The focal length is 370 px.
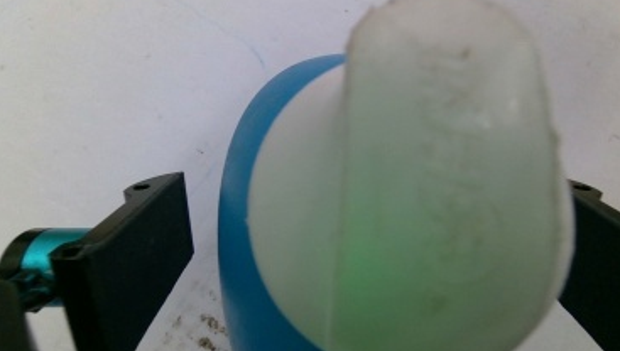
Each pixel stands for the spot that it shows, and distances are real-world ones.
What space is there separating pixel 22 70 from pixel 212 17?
0.409 ft

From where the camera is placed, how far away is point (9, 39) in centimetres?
24.5

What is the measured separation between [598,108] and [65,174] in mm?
345

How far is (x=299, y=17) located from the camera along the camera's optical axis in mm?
249

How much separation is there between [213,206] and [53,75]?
0.136 meters

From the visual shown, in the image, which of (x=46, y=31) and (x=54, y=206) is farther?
(x=46, y=31)

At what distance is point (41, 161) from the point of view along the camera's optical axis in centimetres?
22.9

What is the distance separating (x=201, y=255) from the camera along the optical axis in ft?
0.713

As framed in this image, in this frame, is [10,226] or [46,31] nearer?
[10,226]

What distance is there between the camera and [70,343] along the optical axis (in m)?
0.207

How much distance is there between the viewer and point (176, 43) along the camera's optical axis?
245mm

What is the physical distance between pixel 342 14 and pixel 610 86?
0.615ft

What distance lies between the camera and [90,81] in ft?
0.786

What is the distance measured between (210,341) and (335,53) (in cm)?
19.4

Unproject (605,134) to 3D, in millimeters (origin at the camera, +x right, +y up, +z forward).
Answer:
(194, 27, 233)

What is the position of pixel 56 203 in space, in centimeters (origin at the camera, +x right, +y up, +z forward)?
(-15.2, -1.7, 22.4)

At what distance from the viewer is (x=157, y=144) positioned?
23.2 centimetres

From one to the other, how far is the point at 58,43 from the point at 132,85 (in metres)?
0.058

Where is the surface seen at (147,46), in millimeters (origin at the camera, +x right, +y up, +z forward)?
(-106, 85, 244)

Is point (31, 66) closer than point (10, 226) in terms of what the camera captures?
No

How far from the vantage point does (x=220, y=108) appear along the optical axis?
236 millimetres
